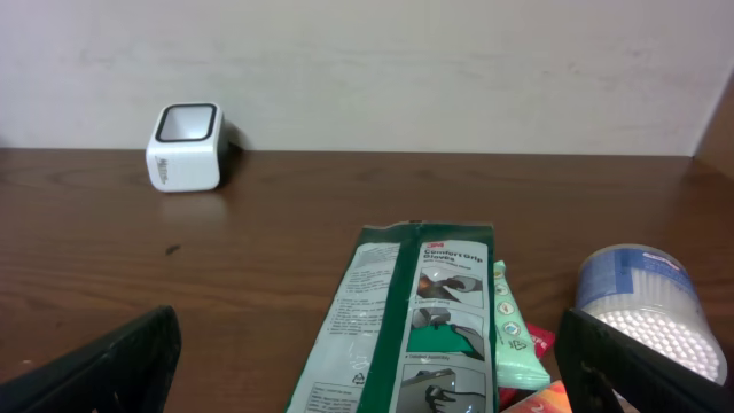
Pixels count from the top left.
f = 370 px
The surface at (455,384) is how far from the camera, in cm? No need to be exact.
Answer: Around 22 cm.
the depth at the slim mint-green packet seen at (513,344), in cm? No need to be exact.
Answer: Around 26 cm.
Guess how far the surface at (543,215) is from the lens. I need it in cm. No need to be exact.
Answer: Around 46 cm.
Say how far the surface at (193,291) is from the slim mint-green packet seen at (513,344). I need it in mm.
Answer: Around 273 mm.
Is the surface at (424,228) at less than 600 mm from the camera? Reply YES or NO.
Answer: YES.
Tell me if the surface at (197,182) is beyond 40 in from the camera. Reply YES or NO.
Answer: NO.
